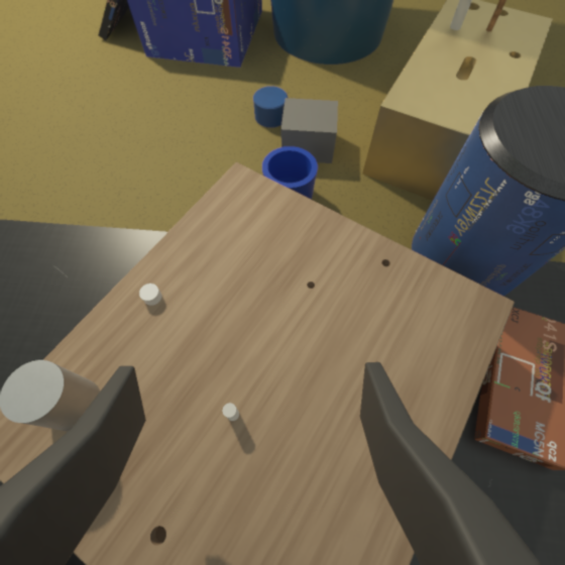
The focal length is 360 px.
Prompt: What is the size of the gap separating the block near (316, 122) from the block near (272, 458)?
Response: 0.06 m.

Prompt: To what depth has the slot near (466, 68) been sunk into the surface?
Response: 0.01 m.

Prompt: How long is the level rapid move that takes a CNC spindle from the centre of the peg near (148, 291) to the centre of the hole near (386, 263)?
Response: 0.12 m.

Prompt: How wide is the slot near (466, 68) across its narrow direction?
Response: 0.01 m.

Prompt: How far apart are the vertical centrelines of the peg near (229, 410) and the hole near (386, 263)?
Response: 0.11 m.

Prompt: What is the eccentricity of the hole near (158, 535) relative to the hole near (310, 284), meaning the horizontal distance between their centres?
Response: 0.13 m.

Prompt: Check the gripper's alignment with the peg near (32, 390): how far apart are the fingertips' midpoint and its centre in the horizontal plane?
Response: 0.08 m.

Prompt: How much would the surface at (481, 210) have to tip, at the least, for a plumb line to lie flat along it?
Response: 0°.

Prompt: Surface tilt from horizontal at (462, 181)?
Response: 90°.

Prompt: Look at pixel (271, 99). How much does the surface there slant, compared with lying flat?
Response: 0°.

